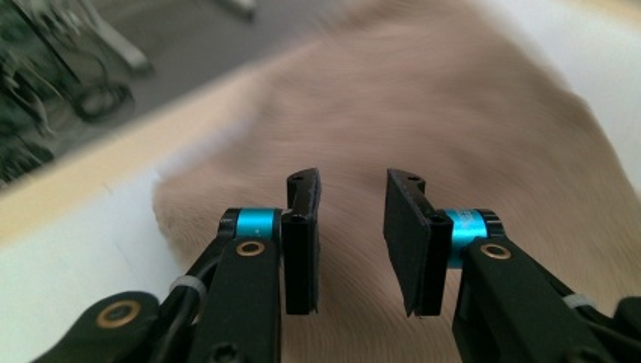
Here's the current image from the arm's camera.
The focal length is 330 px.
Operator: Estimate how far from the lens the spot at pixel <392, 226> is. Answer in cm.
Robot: From where the picture was taken, the spot at pixel <392, 226> is about 10.9 cm away.
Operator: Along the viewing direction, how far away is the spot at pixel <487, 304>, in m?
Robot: The spot at pixel <487, 304> lies at roughly 0.061 m from the camera.
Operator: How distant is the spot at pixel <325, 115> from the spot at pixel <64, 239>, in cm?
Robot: The straight-line distance between the spot at pixel <64, 239> and the spot at pixel <325, 115> is 24.8 cm.
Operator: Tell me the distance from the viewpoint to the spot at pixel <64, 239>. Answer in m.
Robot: In camera coordinates, the spot at pixel <64, 239> has a depth of 0.268 m.
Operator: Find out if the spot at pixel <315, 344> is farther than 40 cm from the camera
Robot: No.
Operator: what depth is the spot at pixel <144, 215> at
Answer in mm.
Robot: Looking through the camera, the spot at pixel <144, 215> is about 277 mm away.
